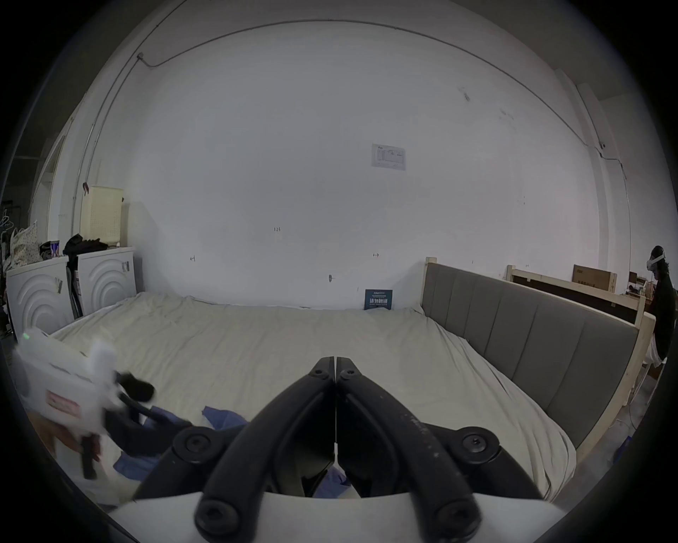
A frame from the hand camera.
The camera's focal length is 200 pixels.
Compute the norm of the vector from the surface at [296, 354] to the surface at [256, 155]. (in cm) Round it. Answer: 119
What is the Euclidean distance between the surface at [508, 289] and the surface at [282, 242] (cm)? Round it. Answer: 115
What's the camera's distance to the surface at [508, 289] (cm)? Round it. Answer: 49
